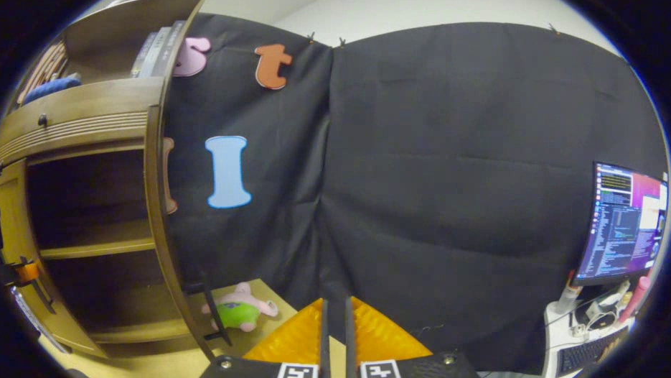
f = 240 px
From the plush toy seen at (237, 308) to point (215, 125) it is 76.2 cm.
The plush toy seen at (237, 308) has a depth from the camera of 54.1 cm.
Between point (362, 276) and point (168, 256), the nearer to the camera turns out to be point (168, 256).
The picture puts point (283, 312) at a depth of 66.4 cm.
